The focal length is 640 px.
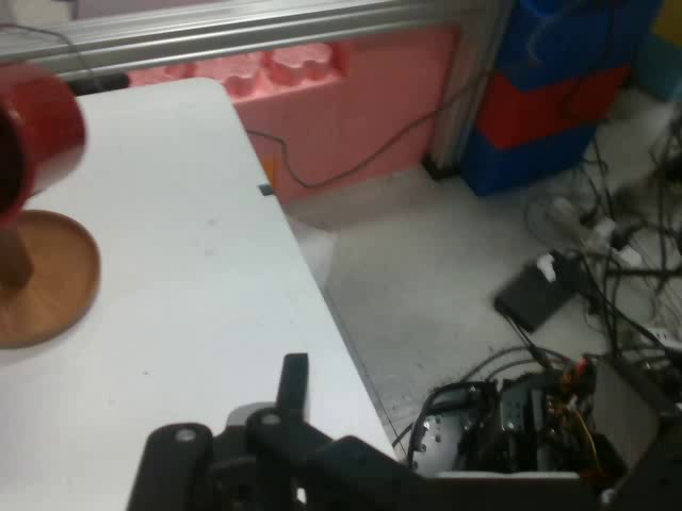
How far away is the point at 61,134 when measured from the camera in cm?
41.0

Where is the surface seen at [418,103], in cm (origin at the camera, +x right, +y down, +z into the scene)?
(16.7, -33.1, 141.2)

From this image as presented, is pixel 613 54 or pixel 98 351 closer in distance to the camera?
pixel 98 351

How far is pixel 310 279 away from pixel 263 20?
54.0cm

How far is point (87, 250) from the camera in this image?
0.63 metres

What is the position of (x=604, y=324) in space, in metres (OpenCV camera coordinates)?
(0.547, 0.145, 1.351)

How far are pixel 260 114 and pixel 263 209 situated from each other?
585 millimetres

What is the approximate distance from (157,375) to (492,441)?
1.944 feet

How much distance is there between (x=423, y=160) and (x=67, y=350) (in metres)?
1.16

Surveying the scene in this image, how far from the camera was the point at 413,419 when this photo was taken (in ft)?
3.85

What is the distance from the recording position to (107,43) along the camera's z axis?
0.94 m

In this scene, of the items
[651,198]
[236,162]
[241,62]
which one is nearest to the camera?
[236,162]

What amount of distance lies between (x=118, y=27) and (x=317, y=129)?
47.3 cm

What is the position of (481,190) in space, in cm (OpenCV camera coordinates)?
(33.3, -15.5, 154.2)

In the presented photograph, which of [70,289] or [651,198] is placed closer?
[70,289]

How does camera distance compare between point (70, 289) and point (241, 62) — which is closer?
point (70, 289)

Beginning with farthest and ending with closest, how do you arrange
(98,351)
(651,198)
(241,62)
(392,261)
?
1. (651,198)
2. (392,261)
3. (241,62)
4. (98,351)

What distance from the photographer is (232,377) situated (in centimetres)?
56.4

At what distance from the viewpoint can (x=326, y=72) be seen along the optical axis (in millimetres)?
1252

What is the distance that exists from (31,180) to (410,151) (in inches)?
48.37

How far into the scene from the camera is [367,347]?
4.160 ft

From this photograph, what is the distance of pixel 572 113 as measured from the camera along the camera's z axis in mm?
1447

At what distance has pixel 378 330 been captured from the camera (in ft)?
4.24
